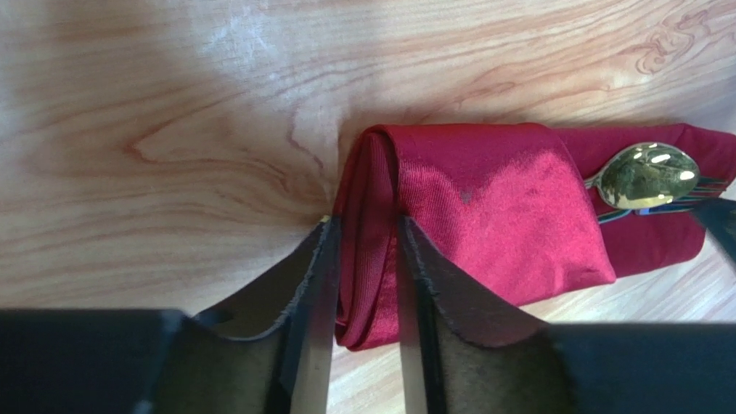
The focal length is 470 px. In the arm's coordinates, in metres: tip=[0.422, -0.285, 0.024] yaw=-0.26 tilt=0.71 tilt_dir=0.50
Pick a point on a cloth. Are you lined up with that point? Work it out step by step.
Cloth: at (484, 180)
Where the gripper would land if lowered vertically: (368, 228)
Offset right in the picture ≈ 0.040 m
Offset up in the picture ≈ 0.011 m
Picture right, in the arm's axes = (cos(yaw), sin(yaw)) = (cos(-0.26), sin(-0.26)) = (0.966, -0.257)
Picture up, in the arm's axes = (-sin(yaw), cos(yaw)) = (0.257, 0.966)
Move = offset right · picture right + offset up · picture up = 0.040 · (0.966, -0.257) + 0.011 · (0.257, 0.966) = (0.041, 0.000) m
Target = tip + move = (0.422, -0.285) + (0.041, 0.000) = (0.463, -0.285) m
Length of the move = √(0.041² + 0.000²) = 0.041 m
Lined up (within 0.02 m)? 0.041 ≥ 0.02, so no
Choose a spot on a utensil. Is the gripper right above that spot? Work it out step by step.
Utensil: at (649, 175)
Where the gripper would land if lowered vertically: (368, 228)
Offset right in the picture ≈ 0.143 m
Offset up in the picture ≈ -0.011 m (as if seen from straight overhead; perspective puts the point's pixel above the landing spot)
Picture right, in the arm's axes = (cos(yaw), sin(yaw)) = (cos(-0.26), sin(-0.26)) = (0.966, -0.257)
Picture up, in the arm's axes = (-sin(yaw), cos(yaw)) = (0.257, 0.966)
Move = offset right · picture right + offset up · picture up = 0.143 · (0.966, -0.257) + (-0.011) · (0.257, 0.966) = (0.135, -0.047) m
Target = tip + move = (0.422, -0.285) + (0.135, -0.047) = (0.557, -0.332) m
Length of the move = √(0.135² + (-0.047)²) = 0.143 m
Lined up (within 0.02 m)? 0.143 ≥ 0.02, so no
